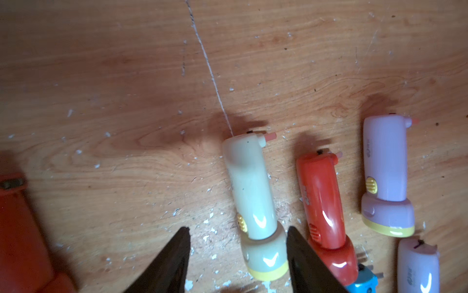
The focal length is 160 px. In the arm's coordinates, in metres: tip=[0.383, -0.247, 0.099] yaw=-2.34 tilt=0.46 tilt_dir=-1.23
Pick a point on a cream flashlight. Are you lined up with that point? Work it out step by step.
Cream flashlight: pixel (250, 187)
Spot straight below the gripper: (220, 188)
Error right in the picture ≈ 0.024 m
Error up in the picture ≈ 0.010 m
Picture right, in the arm's axes = (cos(yaw), sin(yaw)) = (cos(-2.34), sin(-2.34)) = (-0.696, -0.718)
Picture up, in the arm's axes = (-sin(yaw), cos(yaw)) = (0.718, -0.696)
Move = error right × picture right + error up × picture up = 0.024 × (-0.696, -0.718) + 0.010 × (0.718, -0.696) = (-0.010, -0.024) m
Target = tip + move = (0.383, -0.247) + (-0.010, -0.024) = (0.373, -0.271) m
Length of the move = √((-0.010)² + (-0.024)²) = 0.026 m
Lined up (within 0.02 m)? 0.026 ≥ 0.02, so no
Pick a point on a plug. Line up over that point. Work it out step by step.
Plug: pixel (269, 136)
Spot straight below the gripper: (220, 188)
Error right in the picture ≈ 0.050 m
Error up in the picture ≈ 0.052 m
Picture right, in the arm's axes = (cos(yaw), sin(yaw)) = (cos(-2.34), sin(-2.34)) = (-0.696, -0.718)
Picture up, in the arm's axes = (-sin(yaw), cos(yaw)) = (0.718, -0.696)
Move = error right × picture right + error up × picture up = 0.050 × (-0.696, -0.718) + 0.052 × (0.718, -0.696) = (0.003, -0.072) m
Target = tip + move = (0.383, -0.247) + (0.003, -0.072) = (0.386, -0.319) m
Length of the move = √(0.003² + (-0.072)²) = 0.072 m
Lined up already (within 0.02 m)? 0.072 ≥ 0.02, so no
